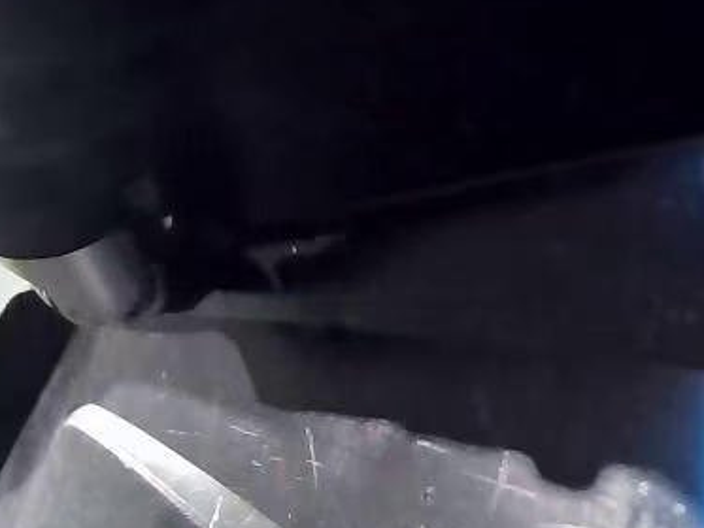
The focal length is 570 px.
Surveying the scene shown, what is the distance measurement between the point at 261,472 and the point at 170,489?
0.071 ft

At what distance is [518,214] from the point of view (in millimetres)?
62

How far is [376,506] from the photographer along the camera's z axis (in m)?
0.07

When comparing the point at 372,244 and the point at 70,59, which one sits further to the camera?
the point at 372,244

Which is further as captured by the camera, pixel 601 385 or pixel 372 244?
pixel 372 244

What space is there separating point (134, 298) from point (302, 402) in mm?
28

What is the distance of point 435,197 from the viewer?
0.07 m

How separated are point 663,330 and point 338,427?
1.52 inches

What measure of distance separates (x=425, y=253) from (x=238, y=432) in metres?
0.04

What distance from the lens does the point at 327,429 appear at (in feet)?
0.24

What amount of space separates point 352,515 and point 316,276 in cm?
3.1

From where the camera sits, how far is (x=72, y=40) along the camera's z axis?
1.90 inches

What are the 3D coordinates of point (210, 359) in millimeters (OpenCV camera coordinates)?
(-25, 17, 99)

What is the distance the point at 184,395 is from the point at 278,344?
0.03 meters

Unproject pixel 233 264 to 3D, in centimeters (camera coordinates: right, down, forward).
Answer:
(-1.8, 0.0, 8.3)

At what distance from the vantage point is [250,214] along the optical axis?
2.91 inches

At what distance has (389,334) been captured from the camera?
2.77 inches

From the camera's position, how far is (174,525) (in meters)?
0.08

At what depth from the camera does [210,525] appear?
0.08 metres

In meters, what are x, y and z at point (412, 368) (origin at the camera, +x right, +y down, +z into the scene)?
(0.007, 0.012, 0.066)

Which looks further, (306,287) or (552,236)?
(306,287)
